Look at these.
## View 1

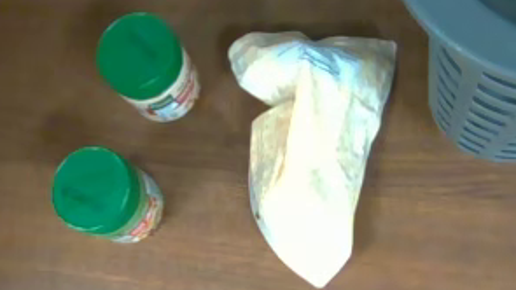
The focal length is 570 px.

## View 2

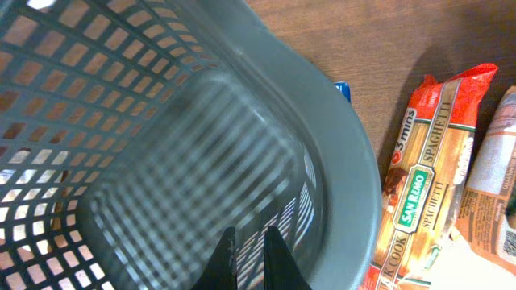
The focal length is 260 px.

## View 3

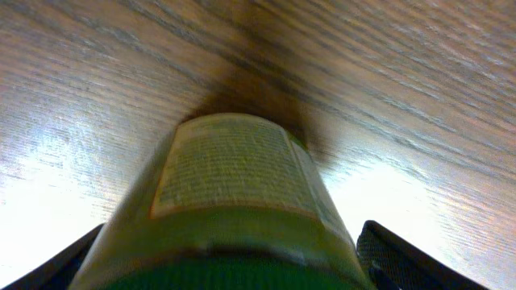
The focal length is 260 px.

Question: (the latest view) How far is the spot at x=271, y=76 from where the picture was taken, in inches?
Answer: 3.5 in

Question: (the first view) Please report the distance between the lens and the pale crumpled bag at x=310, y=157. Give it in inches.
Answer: 16.9 in

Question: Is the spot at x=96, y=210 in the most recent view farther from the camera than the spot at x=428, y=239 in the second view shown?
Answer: no

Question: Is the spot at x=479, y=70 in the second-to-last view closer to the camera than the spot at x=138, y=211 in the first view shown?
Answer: yes

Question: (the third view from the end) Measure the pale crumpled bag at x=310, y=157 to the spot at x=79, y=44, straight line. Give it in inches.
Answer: 10.9 in

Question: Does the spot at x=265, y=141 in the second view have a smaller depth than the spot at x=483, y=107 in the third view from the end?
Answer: no

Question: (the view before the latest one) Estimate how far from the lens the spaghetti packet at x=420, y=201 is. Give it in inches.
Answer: 11.8 in

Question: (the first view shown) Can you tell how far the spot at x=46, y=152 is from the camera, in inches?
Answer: 21.0 in

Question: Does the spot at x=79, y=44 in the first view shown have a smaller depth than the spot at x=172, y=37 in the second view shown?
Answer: no

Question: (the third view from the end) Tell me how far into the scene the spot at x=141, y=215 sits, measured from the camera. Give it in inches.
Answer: 17.6 in

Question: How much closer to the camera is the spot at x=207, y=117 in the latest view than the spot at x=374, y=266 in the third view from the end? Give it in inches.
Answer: 14.2 in

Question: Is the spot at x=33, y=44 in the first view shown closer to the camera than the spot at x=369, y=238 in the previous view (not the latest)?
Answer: no

